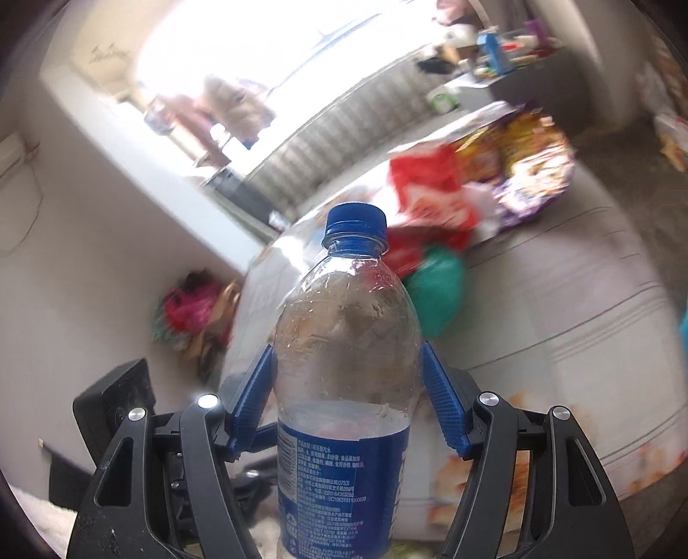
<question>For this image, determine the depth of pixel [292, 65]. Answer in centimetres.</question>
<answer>156.8</answer>
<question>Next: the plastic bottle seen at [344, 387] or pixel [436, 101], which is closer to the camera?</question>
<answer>plastic bottle seen at [344, 387]</answer>
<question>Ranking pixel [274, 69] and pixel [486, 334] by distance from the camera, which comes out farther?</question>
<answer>pixel [274, 69]</answer>
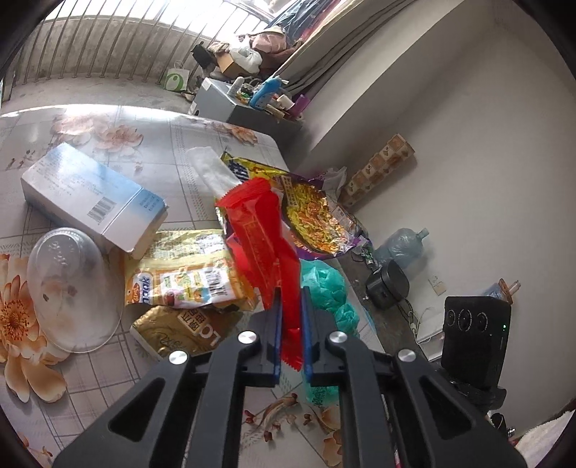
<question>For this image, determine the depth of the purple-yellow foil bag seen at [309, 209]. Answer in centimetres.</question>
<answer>37.6</answer>
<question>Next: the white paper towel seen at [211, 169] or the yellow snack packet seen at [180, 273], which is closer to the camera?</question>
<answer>yellow snack packet</answer>
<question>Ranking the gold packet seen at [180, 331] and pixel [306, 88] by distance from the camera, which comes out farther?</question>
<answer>pixel [306, 88]</answer>
